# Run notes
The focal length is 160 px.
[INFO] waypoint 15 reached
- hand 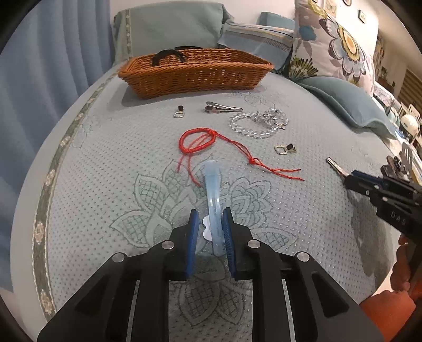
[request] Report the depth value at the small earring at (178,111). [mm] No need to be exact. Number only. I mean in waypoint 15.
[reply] 224
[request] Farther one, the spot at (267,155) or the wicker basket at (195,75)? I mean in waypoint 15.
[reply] wicker basket at (195,75)
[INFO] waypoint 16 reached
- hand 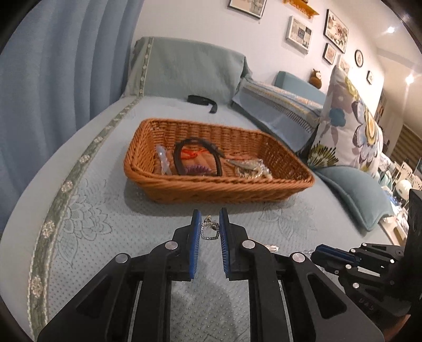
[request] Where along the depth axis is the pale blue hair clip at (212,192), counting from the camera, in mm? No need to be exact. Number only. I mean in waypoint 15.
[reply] 141
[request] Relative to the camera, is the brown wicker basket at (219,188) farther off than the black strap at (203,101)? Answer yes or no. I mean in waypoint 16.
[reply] no
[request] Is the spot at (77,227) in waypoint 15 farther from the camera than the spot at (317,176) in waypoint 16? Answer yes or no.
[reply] no
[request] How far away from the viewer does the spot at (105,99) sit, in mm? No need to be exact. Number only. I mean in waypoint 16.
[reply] 632
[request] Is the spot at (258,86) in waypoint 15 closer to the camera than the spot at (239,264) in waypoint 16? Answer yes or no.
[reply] no
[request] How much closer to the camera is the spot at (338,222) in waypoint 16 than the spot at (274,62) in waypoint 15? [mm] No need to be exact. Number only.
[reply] 238
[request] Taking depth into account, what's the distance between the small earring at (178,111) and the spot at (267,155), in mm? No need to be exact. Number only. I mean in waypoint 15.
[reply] 141
